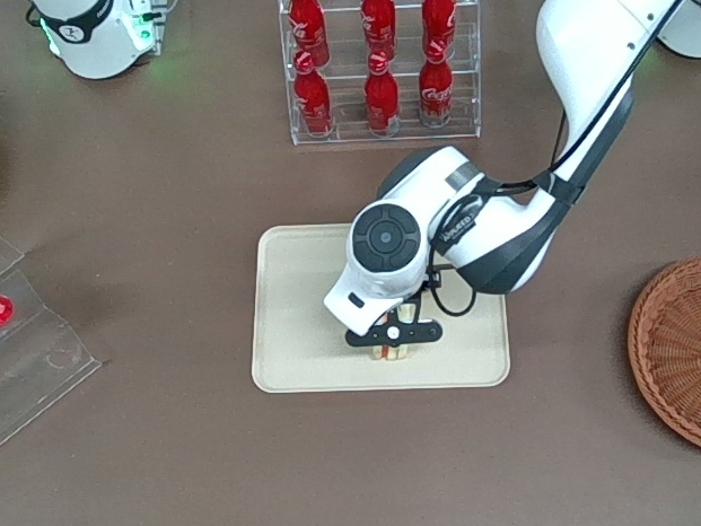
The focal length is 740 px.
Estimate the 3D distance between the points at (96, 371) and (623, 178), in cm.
86.5
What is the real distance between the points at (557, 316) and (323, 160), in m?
0.452
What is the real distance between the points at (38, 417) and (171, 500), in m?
0.239
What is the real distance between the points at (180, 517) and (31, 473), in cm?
22.8
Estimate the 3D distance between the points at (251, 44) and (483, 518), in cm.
87.8
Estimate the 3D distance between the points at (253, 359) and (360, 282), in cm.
31.9
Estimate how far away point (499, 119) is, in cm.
123.8
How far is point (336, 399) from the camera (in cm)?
107.2
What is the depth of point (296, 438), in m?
1.055
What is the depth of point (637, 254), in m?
1.139
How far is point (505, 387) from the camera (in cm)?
106.7
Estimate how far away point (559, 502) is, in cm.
100.5
